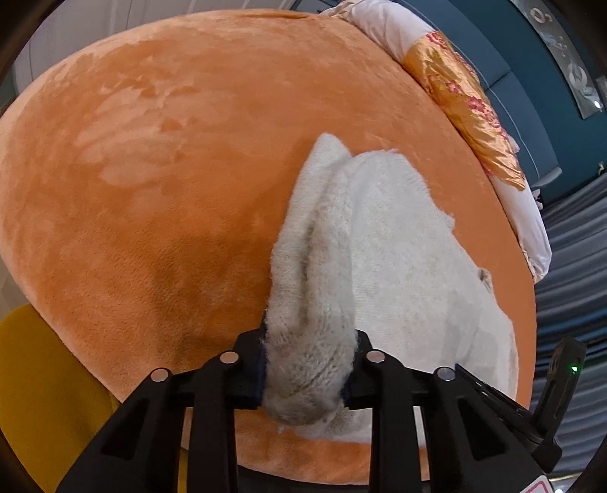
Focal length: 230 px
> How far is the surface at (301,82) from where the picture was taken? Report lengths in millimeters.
~226 millimeters
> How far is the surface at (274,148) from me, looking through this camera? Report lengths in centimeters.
~17.0 centimeters
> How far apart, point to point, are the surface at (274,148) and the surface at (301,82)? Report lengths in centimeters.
~13.6 centimeters
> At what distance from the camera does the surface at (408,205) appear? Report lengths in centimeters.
~20.4 centimeters
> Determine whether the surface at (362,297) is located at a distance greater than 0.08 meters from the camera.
Yes
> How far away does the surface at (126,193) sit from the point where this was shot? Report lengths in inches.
~4.1 inches
